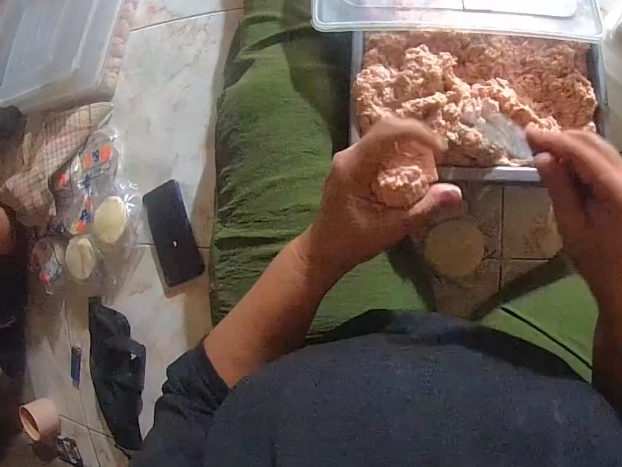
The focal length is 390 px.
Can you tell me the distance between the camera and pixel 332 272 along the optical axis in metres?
0.282

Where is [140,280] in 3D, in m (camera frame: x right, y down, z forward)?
(-0.300, 0.078, 0.624)

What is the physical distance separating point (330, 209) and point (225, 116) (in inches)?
9.55

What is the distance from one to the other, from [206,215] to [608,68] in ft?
2.066

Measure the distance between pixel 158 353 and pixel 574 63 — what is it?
760mm

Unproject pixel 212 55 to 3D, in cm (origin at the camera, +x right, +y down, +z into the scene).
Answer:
(-17.9, -28.9, 59.0)

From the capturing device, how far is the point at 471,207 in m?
0.485

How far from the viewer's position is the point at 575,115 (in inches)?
14.39

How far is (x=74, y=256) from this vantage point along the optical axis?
0.601 metres

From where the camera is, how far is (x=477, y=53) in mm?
374

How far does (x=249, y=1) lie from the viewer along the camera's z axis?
1.628 ft

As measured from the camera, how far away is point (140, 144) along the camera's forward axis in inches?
24.26

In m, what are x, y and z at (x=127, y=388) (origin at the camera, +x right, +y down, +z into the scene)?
(-0.344, 0.265, 0.601)

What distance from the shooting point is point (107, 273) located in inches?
24.79

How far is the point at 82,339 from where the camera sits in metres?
0.644
